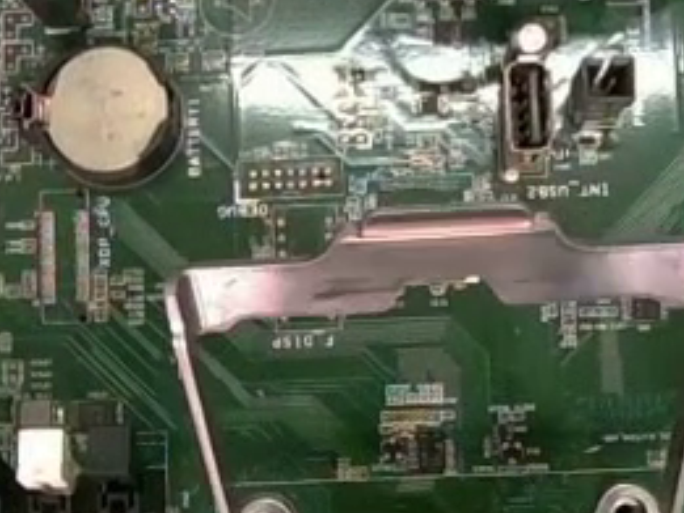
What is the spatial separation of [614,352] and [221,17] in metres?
0.083

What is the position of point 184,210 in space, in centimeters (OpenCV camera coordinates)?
(-2.5, -0.7, 16.9)

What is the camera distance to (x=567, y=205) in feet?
0.539

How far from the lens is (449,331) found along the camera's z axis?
0.532 feet

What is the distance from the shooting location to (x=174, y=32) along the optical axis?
0.174 m

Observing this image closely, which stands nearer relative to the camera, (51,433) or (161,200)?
(51,433)

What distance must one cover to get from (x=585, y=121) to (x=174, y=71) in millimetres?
66

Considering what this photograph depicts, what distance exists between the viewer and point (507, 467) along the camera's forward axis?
6.21 inches

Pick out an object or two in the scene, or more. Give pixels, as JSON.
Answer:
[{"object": "cpu cover", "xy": [452, 260]}]

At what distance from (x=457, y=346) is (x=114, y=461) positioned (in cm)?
5.5

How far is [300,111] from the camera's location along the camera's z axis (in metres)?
0.170

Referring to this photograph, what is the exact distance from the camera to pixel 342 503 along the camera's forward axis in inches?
6.25

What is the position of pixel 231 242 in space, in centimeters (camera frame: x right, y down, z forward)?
(-1.7, -0.2, 16.7)

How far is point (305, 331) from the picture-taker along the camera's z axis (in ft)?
0.538

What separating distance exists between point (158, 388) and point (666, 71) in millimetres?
95

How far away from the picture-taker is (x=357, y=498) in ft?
0.521
